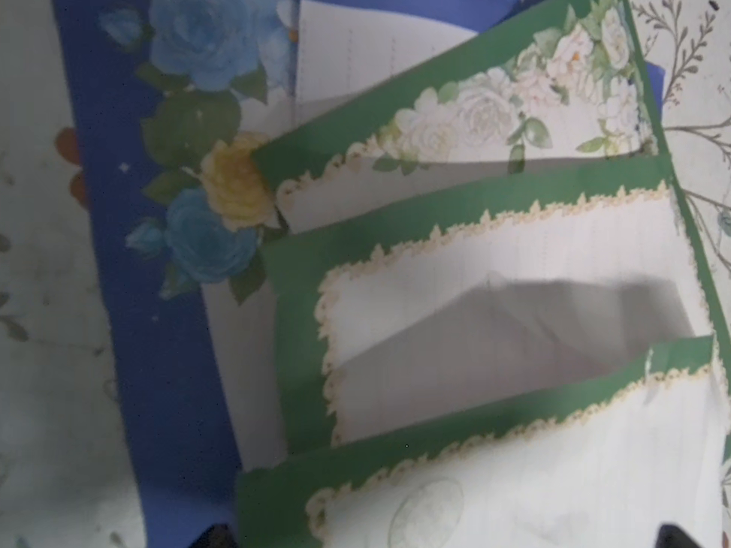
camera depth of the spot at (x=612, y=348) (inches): 5.4
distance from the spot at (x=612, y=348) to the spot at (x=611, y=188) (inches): 1.7
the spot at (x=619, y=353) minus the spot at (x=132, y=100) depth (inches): 1.3
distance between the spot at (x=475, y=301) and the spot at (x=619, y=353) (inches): 2.0
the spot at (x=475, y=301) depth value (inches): 4.8
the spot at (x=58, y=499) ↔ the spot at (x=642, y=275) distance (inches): 6.1
